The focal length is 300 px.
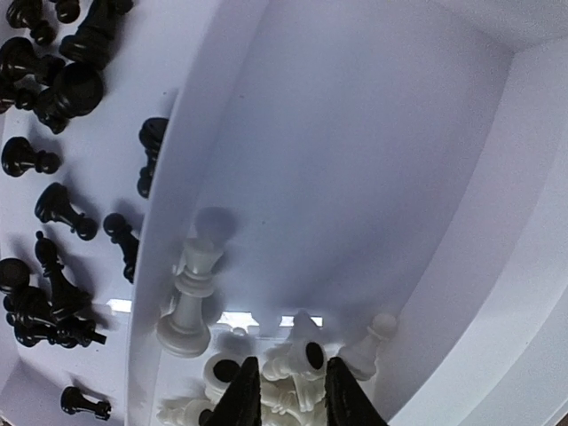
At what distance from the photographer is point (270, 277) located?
96 millimetres

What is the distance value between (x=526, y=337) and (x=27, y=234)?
0.229 metres

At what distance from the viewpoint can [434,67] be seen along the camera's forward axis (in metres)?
0.075

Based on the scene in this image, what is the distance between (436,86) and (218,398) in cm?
13.7

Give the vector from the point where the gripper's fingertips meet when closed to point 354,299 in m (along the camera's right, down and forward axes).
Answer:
(0.021, -0.025, 0.005)

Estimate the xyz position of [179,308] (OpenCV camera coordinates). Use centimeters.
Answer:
(-3.5, 3.1, 8.9)

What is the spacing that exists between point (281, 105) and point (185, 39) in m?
0.037

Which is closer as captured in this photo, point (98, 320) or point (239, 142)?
point (239, 142)

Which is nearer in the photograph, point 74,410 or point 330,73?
point 330,73

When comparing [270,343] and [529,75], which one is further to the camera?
[270,343]

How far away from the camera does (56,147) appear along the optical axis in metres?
0.087

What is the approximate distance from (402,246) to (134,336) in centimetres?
8.7

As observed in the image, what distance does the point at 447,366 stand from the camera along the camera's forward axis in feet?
0.340

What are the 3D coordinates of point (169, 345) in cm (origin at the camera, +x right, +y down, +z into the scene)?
(-3.8, 4.3, 8.5)

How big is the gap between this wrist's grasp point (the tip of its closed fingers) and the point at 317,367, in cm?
0.9

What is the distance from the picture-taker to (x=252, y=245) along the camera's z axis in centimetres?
9.3

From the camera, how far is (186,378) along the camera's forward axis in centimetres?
11.2

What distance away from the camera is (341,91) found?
3.13 inches

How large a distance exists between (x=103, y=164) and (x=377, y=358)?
0.118m

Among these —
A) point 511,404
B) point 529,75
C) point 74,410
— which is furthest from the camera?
point 74,410

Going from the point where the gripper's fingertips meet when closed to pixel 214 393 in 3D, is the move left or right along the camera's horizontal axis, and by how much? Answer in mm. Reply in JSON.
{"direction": "left", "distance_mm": 32}

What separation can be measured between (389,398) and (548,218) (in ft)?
0.289

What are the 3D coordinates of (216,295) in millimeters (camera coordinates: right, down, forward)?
(-25, 29, 99)

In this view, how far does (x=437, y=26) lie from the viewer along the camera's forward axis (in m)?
0.071

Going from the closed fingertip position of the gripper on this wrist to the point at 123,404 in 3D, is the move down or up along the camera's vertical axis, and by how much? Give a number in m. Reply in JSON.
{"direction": "down", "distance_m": 0.050}

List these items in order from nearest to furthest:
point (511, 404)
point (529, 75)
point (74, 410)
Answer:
point (529, 75), point (511, 404), point (74, 410)

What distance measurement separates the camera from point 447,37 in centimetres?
7.2
